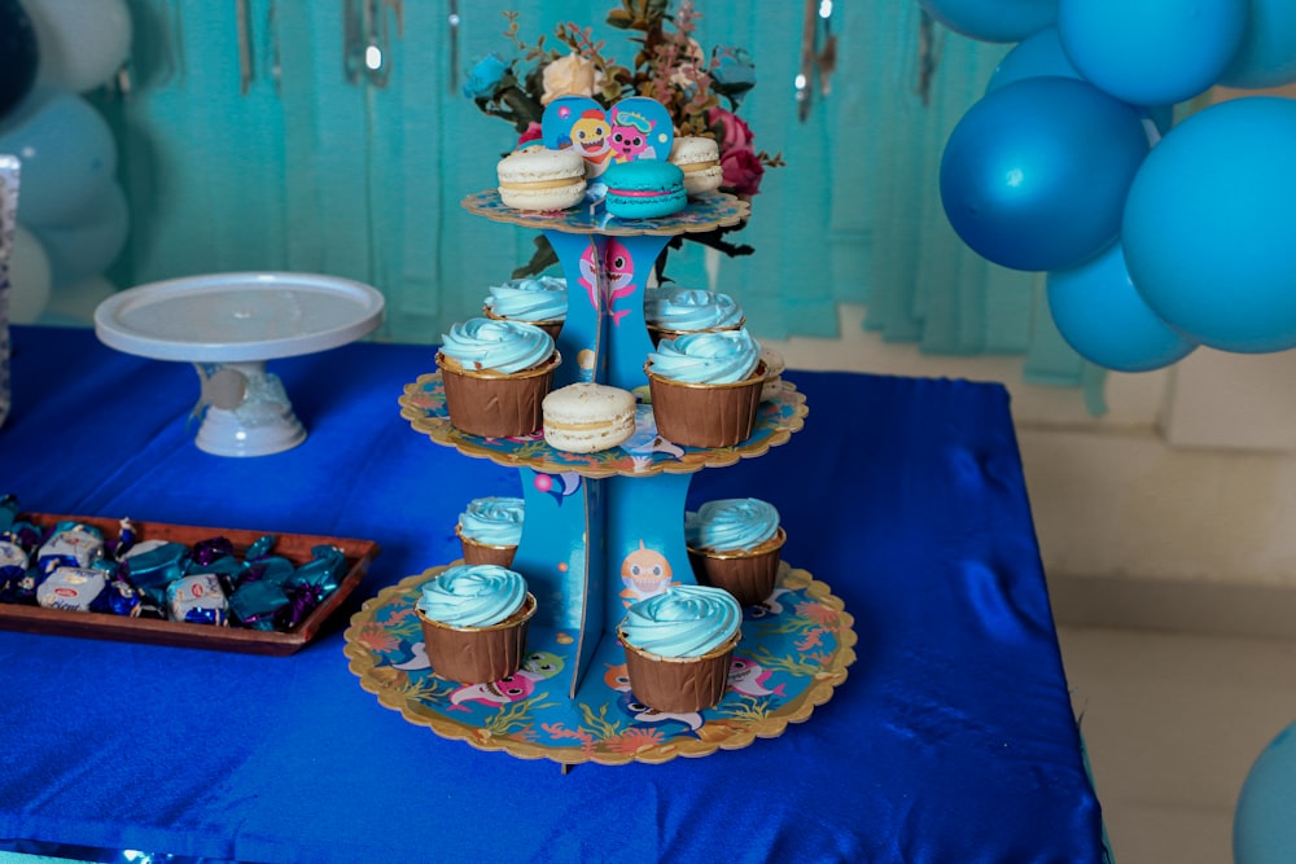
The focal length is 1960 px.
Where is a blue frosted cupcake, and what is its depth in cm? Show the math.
Pixel: (681, 647)
Endpoints: (652, 707), (708, 588)
Size in the image = √((708 - 652)² + (707 - 588)²) = 132 px
Real size ≈ 7.6 cm
Distance = focal length × real size / size in the image = 1960 × 7.6 / 132 = 112.8 cm
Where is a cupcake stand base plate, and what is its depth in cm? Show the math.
Pixel: (605, 700)
Endpoints: (364, 688), (843, 676)
Size in the image = √((843 - 364)² + (688 - 676)²) = 479 px
Real size ≈ 28.4 cm
Distance = focal length × real size / size in the image = 1960 × 28.4 / 479 = 116.2 cm
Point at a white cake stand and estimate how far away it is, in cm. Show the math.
Pixel: (240, 342)
Endpoints: (103, 342), (380, 321)
Size in the image = √((380 - 103)² + (342 - 321)²) = 278 px
Real size ≈ 22.2 cm
Distance = focal length × real size / size in the image = 1960 × 22.2 / 278 = 156.5 cm
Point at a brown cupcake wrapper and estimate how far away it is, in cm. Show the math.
Pixel: (679, 676)
Endpoints: (630, 678), (727, 675)
Size in the image = √((727 - 630)² + (678 - 675)²) = 97 px
Real size ≈ 5.7 cm
Distance = focal length × real size / size in the image = 1960 × 5.7 / 97 = 115.2 cm
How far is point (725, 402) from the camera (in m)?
1.143
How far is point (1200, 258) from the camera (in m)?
1.217
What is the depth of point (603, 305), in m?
1.191
